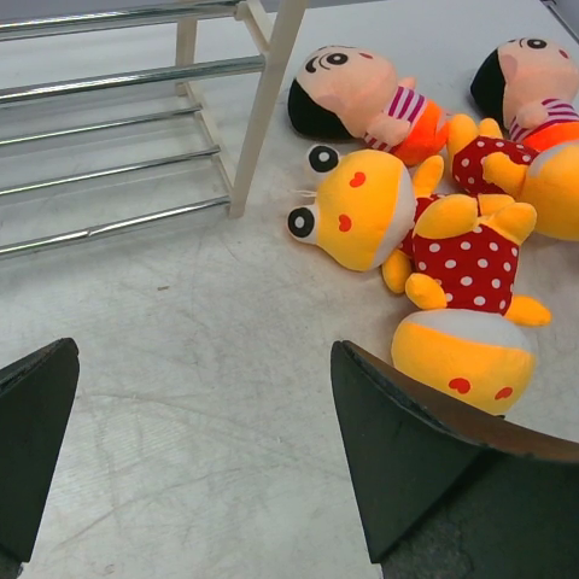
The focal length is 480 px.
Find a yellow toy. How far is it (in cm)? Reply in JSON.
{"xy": [454, 264], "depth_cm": 39.2}
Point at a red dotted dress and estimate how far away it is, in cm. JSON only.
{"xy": [467, 163], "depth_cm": 49.9}
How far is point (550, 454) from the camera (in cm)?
6.3
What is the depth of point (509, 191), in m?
0.464
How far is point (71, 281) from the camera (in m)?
0.435
